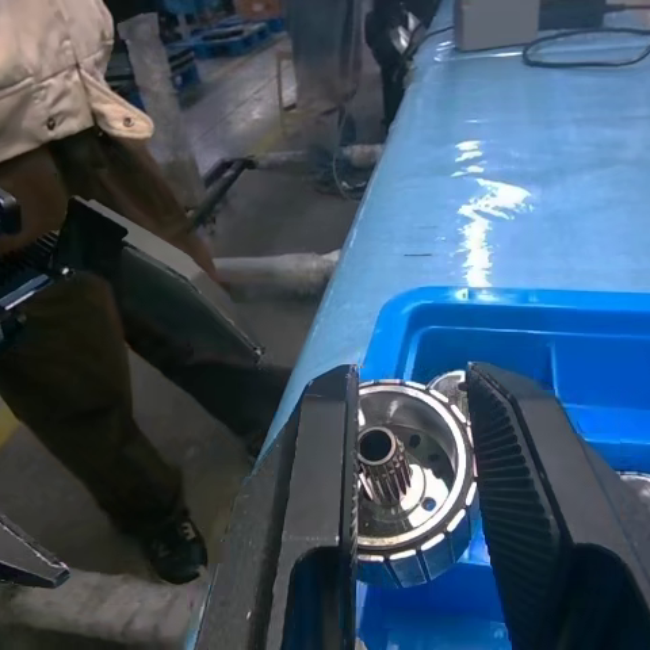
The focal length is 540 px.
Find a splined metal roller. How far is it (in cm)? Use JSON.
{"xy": [408, 500], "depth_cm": 10.9}
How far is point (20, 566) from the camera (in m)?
0.113
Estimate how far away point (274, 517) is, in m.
0.065
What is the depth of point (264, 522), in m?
0.065
